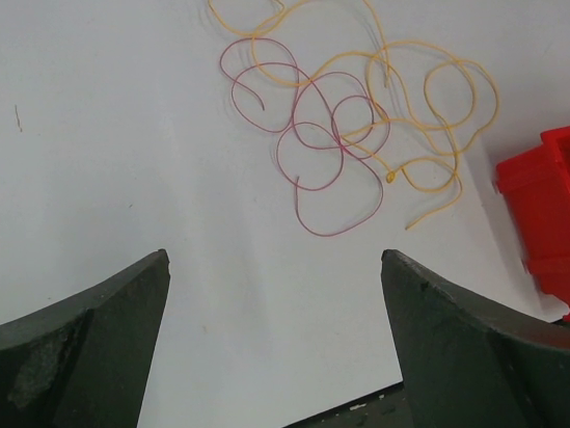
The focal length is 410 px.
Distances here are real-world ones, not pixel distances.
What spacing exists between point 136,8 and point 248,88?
134mm

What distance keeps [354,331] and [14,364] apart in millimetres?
341

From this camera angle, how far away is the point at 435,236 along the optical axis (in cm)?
41.6

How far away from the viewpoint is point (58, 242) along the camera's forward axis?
331 millimetres

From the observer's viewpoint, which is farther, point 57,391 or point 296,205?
point 296,205

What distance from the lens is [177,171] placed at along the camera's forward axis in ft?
1.20

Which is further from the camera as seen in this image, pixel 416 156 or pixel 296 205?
pixel 416 156

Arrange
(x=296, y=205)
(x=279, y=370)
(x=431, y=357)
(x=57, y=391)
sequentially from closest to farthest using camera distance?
(x=57, y=391) < (x=431, y=357) < (x=279, y=370) < (x=296, y=205)

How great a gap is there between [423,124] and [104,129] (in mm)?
324

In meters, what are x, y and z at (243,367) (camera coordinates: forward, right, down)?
(0.345, -0.035, 0.130)

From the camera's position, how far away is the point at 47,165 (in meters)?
0.34

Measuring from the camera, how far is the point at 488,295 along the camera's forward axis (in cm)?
41.5

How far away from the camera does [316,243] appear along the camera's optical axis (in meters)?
0.38

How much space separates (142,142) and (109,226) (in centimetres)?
8.2

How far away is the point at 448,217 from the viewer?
42.4 centimetres

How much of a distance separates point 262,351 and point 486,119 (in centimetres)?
35.5

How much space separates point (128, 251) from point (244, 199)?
11.1 cm

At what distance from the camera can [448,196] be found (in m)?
0.43

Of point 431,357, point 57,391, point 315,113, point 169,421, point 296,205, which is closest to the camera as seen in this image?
point 57,391

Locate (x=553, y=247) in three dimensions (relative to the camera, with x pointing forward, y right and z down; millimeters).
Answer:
(399, 264, 33)

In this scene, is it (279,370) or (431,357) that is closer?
(431,357)

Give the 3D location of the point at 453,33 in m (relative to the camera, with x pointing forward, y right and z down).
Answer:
(0.478, 0.199, -0.214)

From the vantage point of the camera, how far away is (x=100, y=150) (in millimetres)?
355
